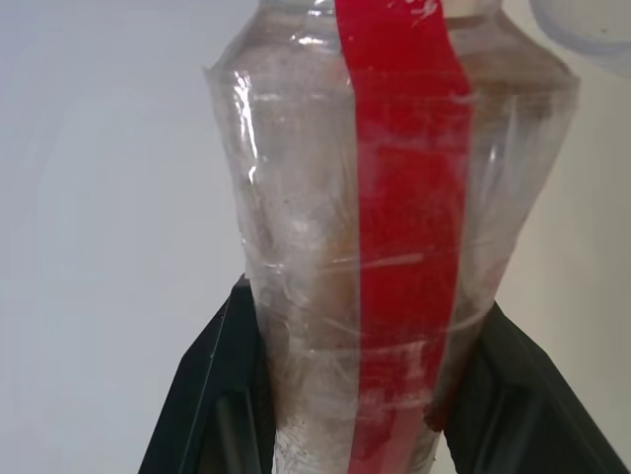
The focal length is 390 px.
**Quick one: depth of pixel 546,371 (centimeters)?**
About 6.4 cm.

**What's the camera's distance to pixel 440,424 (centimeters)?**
About 7.2 cm from the camera.

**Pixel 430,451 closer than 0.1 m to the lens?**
Yes.

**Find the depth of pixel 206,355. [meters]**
The camera is 0.064 m from pixel 206,355.

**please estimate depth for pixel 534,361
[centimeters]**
The depth is 6.4 cm.

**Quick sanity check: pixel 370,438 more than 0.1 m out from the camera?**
No.

